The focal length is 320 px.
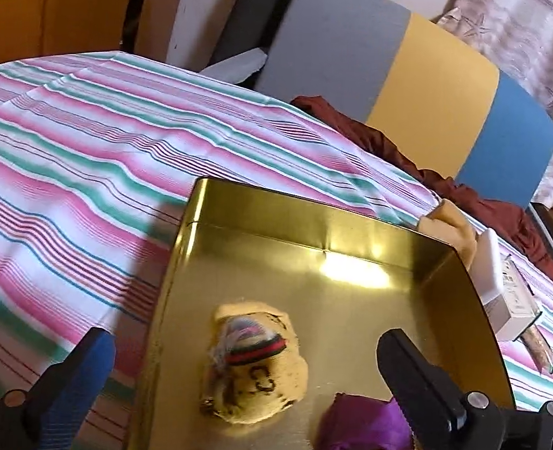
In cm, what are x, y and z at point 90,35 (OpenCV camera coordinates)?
(-53.0, -57.2, 70.9)

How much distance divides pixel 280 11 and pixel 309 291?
103.2 centimetres

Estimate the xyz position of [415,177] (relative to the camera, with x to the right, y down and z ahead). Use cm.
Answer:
(26.9, -9.3, 57.7)

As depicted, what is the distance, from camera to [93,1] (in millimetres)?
637

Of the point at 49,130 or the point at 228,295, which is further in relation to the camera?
the point at 49,130

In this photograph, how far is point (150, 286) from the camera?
0.22 metres

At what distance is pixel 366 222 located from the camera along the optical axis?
0.953 feet

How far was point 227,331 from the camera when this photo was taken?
0.542 ft

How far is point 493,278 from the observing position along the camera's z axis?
11.32 inches

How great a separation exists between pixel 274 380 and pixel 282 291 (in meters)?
0.11

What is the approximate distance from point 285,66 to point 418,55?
439 mm

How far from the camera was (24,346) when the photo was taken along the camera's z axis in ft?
0.47

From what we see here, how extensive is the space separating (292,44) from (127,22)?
57.1cm

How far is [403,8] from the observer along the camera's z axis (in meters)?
0.82

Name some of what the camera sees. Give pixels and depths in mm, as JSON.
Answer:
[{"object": "tan patterned pouch", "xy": [263, 372], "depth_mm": 148}, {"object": "gold metal tray", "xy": [194, 247], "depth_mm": 257}, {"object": "cream box", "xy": [508, 305], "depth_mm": 290}, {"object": "purple cloth", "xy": [362, 435], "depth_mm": 157}]

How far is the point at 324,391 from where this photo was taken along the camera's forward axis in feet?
0.67

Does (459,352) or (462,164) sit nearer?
(459,352)

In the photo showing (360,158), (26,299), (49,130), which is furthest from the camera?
(360,158)
